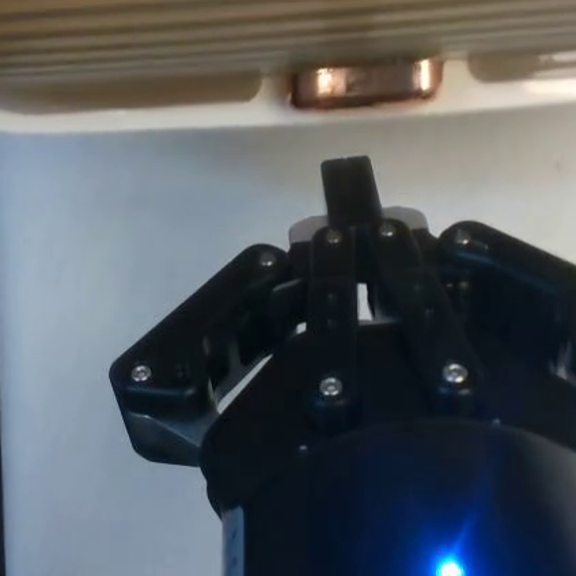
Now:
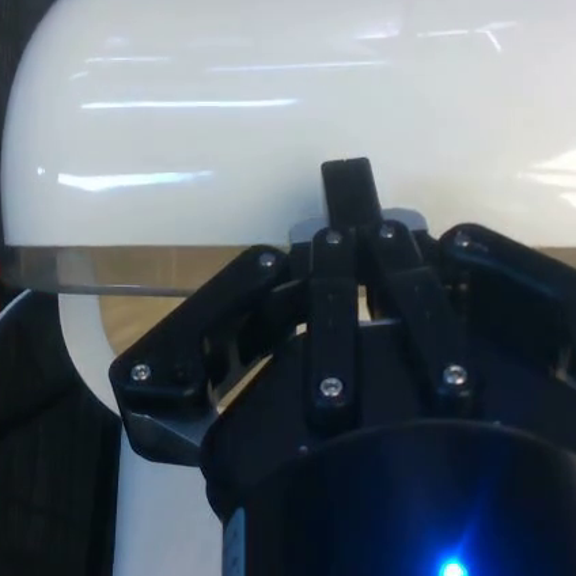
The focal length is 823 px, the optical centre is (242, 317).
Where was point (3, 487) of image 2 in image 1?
out of view
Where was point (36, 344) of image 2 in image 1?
out of view
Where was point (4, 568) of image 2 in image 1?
out of view
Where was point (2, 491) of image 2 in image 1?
out of view
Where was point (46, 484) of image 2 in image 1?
out of view
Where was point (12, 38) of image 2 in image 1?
out of view
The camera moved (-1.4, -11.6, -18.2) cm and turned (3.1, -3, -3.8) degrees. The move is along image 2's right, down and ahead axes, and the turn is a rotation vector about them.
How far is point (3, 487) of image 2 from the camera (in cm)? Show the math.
In image 1: out of view, so can't triangulate
Depth ≈ 157.8 cm
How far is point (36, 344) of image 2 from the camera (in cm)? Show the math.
In image 1: out of view, so can't triangulate
Depth ≈ 148.6 cm
